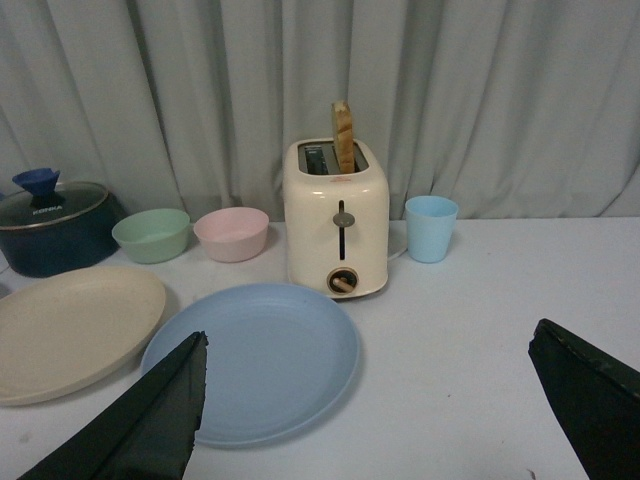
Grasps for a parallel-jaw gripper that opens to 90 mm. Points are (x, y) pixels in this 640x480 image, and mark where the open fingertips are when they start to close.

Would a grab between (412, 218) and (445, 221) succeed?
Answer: No

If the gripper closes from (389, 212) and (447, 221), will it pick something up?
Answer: No

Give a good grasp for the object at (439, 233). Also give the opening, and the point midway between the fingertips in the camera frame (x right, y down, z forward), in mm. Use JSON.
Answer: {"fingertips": [[398, 218], [460, 226]], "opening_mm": 90, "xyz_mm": [161, -33, 590]}

